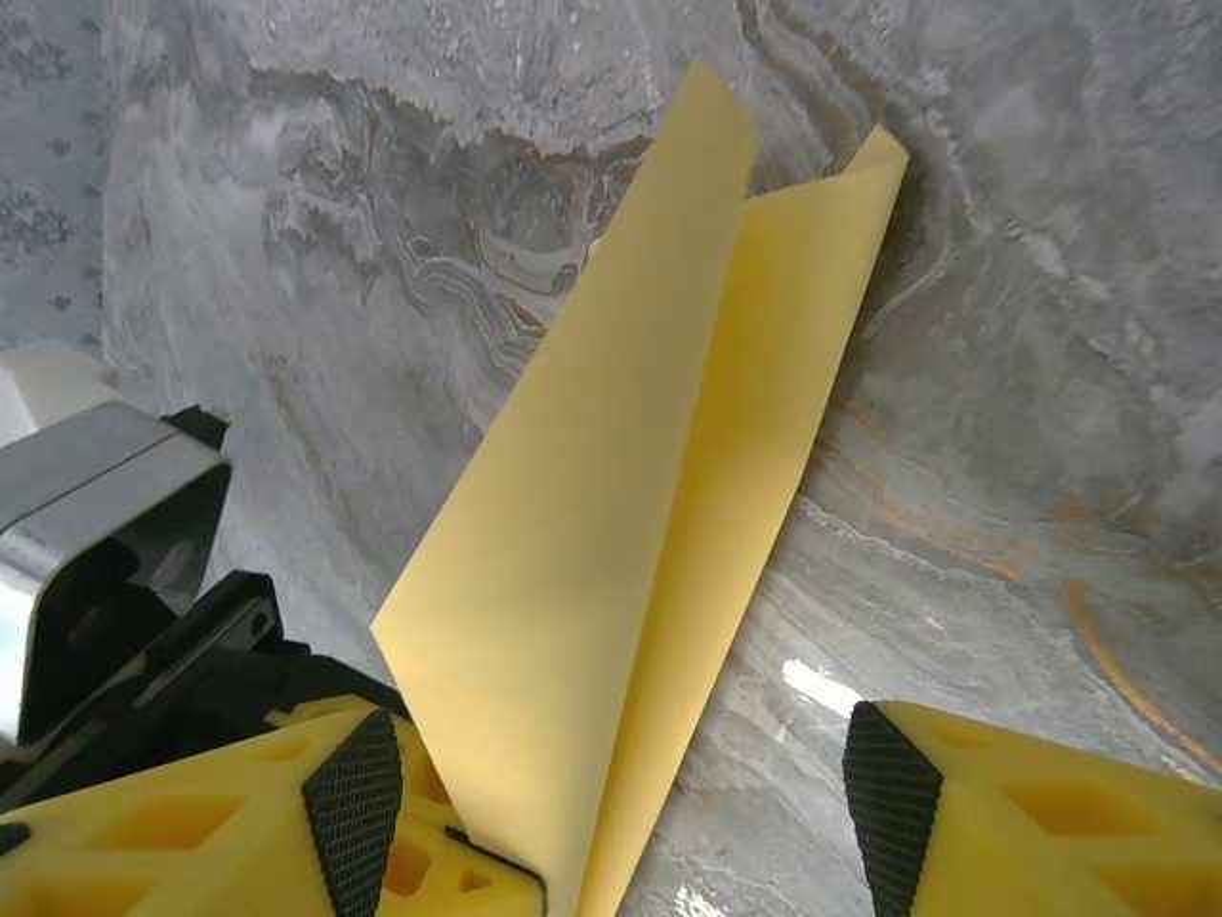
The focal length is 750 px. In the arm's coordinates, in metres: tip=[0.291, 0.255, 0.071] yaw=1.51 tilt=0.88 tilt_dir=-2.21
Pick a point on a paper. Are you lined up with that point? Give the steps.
Paper: at (650, 516)
Spot straight below the gripper: (848, 652)
Gap right in the image ≈ -0.013 m
Gap up in the image ≈ 0.026 m
Image right, in the arm's axes = (cos(yaw), sin(yaw)) = (cos(1.51), sin(1.51)) = (0.061, 0.998)
Image up, in the arm's axes = (-sin(yaw), cos(yaw)) = (-0.998, 0.061)
Move = gap right × image right + gap up × image up = -0.013 × (0.061, 0.998) + 0.026 × (-0.998, 0.061) = (-0.027, -0.011) m
Target = tip + move = (0.291, 0.255) + (-0.027, -0.011) = (0.264, 0.244) m
Length of the move = √((-0.027)² + (-0.011)²) = 0.029 m
Lined up (within 0.02 m)? 0.029 ≥ 0.02, so no
